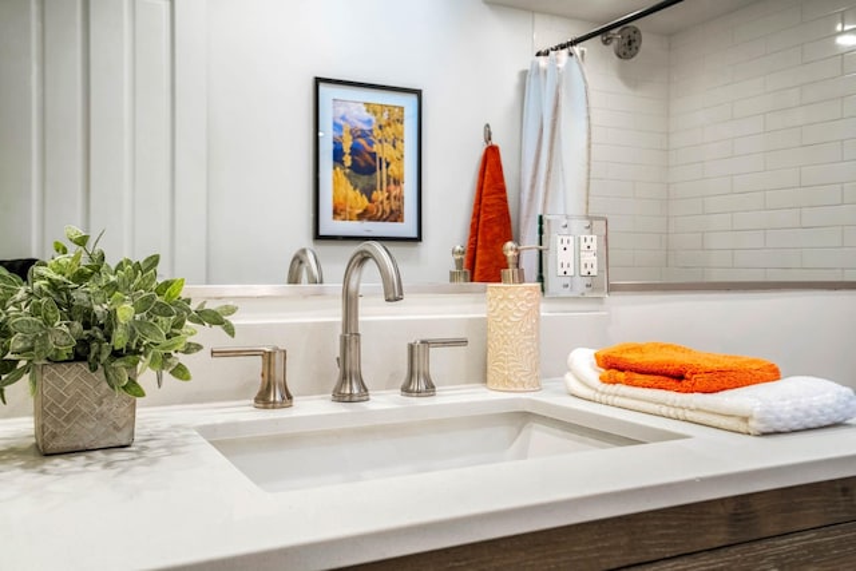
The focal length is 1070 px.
Is it more than 2.4 m from the camera to the white folded towel seen at column 722, row 404? no
Find the distance between the point at column 249, row 236 and the camera. Round it. 1.3 m
distance from camera to the point at column 611, row 161? Round it. 1.5 m
Checking: how far is the bathroom sink seen at column 415, row 439 from the woven plant pot seen at column 79, row 411? Round it. 0.4 m
Is the soap dispenser more than 2 m from where the picture was taken? no
